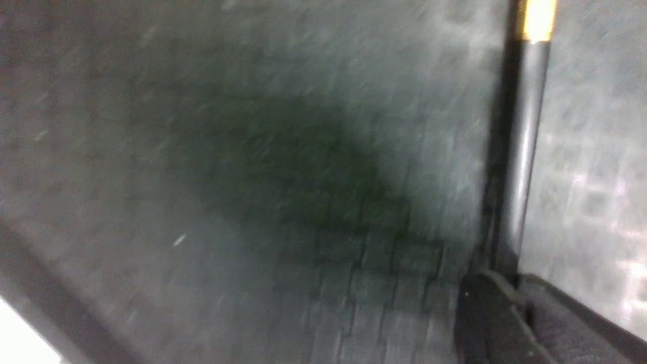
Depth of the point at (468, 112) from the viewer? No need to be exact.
12 centimetres
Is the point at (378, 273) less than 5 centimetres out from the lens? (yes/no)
no
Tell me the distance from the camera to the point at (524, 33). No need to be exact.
11 centimetres
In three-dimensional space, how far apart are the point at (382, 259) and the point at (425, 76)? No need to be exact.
5 centimetres
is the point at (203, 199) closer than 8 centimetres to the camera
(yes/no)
no
